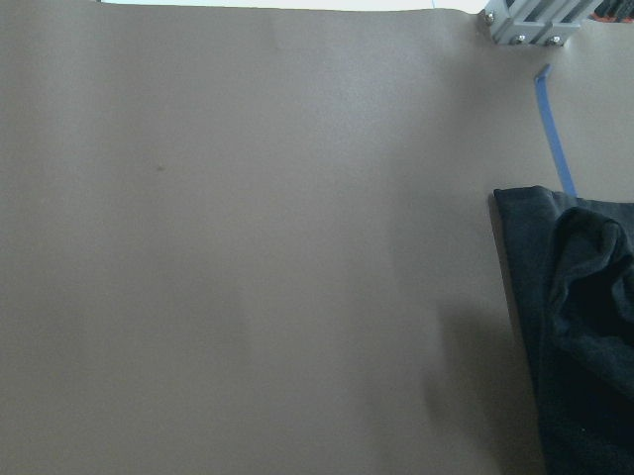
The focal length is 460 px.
Looking at this photo, what's the depth of the spot at pixel [463, 178]?

about 12.5 inches

How far away does the spot at pixel [148, 167] sit from the point where this was shot?

about 10.7 inches

The spot at pixel [437, 154] is further than the spot at pixel [113, 139] by how much?

about 1.8 inches

Judging from the image, how far is the spot at pixel [113, 139] from the spot at pixel [463, 178]?

about 8.9 inches

Distance of the spot at pixel [11, 448] from the lens?

about 8.6 inches

Are the camera and the spot at pixel [61, 98] separated by more than 15 inches?

nope

